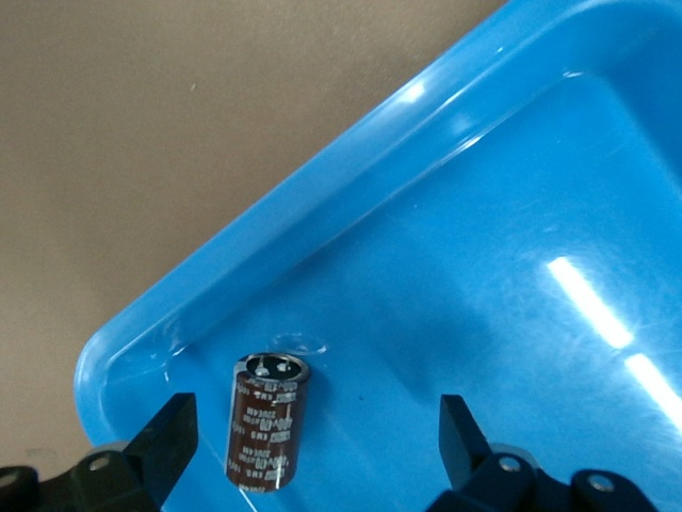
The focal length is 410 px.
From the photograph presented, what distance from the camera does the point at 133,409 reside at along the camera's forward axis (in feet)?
0.571

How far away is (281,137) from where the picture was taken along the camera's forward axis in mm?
166

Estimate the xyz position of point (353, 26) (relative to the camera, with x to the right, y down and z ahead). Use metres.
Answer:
(0.003, -0.088, 0.154)

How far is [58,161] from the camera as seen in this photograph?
19.2cm

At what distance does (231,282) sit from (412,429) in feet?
0.309

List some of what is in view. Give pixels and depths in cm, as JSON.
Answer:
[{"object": "dark brown capacitor", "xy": [270, 422], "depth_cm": 15.2}]

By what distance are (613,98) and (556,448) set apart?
0.420 ft

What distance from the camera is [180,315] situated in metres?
0.155

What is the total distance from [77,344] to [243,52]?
16.1 centimetres

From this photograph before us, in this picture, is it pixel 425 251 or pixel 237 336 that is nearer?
pixel 425 251

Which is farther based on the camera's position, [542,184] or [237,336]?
[237,336]

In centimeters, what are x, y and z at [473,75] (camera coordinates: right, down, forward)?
(3.7, -5.3, 11.6)

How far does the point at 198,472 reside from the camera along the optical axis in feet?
0.598

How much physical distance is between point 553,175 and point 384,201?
6.0 cm

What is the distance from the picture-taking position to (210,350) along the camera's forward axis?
184 mm

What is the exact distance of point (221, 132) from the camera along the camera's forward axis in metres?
0.172

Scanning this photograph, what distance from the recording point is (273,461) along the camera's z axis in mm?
155
